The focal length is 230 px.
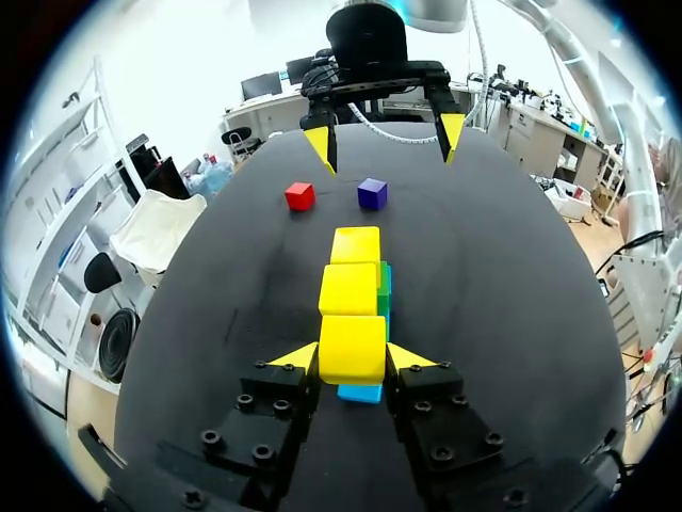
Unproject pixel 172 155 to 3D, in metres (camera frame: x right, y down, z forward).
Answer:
(-1.696, -0.998, 1.435)

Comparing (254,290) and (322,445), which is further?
(254,290)

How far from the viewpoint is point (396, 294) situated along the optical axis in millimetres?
217

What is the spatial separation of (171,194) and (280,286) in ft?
5.519

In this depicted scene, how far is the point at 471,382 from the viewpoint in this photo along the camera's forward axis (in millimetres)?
151

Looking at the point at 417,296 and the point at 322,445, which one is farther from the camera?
the point at 417,296

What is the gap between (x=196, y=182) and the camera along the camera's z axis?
4.932 feet

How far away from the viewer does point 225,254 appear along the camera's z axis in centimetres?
28.1

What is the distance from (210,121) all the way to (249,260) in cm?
266.5

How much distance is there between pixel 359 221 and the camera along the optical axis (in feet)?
0.962

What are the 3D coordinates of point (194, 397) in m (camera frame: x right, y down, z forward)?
(-0.160, 0.140, 0.155)

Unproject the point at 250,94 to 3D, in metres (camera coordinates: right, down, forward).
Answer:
(-1.392, -2.306, 2.244)

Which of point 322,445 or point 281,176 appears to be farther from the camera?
point 281,176

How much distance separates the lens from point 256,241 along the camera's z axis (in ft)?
0.952

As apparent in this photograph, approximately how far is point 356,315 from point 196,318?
0.219 meters

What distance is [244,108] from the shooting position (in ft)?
6.305

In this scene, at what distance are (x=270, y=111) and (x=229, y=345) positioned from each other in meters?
3.421

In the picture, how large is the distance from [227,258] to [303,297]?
0.446 ft

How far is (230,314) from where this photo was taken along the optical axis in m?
0.219

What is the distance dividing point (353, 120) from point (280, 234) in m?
1.811

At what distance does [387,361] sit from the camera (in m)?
0.097

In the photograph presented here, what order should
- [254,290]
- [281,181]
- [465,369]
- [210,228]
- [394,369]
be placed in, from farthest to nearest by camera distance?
[281,181], [210,228], [254,290], [465,369], [394,369]

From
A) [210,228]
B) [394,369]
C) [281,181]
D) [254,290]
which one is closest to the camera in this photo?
[394,369]
